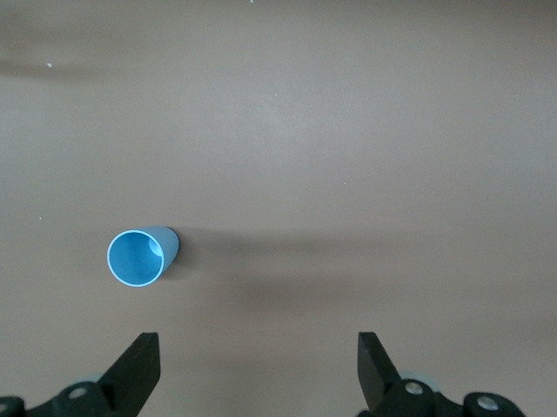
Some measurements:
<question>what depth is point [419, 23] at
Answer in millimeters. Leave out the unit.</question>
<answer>496</answer>
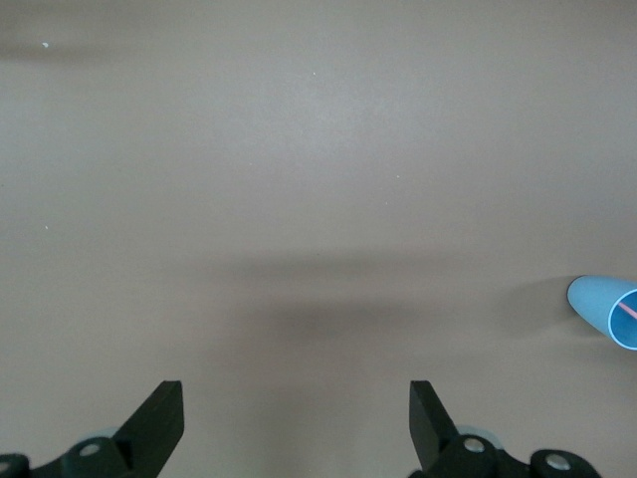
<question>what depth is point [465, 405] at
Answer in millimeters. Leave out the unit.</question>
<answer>586</answer>
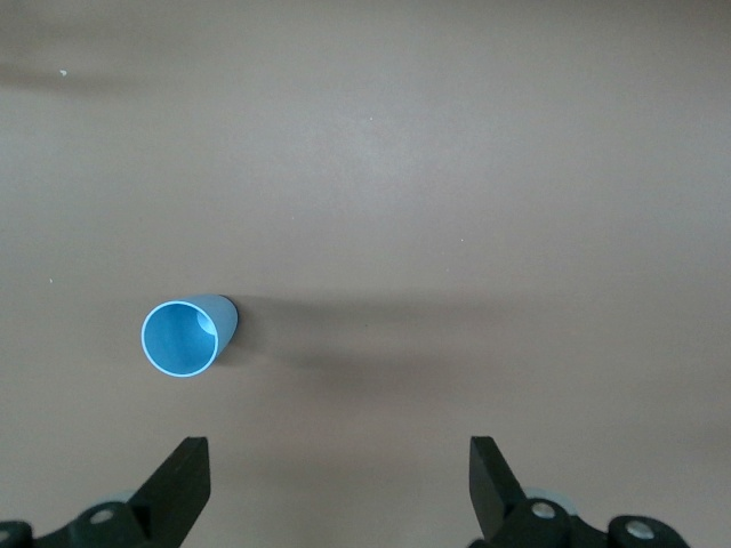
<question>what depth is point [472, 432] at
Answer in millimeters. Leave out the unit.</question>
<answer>560</answer>
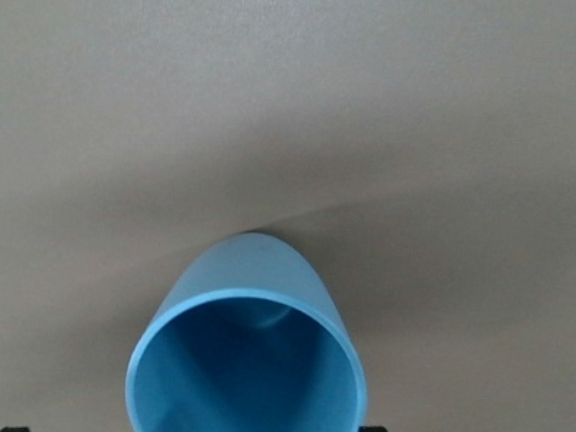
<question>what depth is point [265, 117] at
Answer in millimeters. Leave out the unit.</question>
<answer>246</answer>
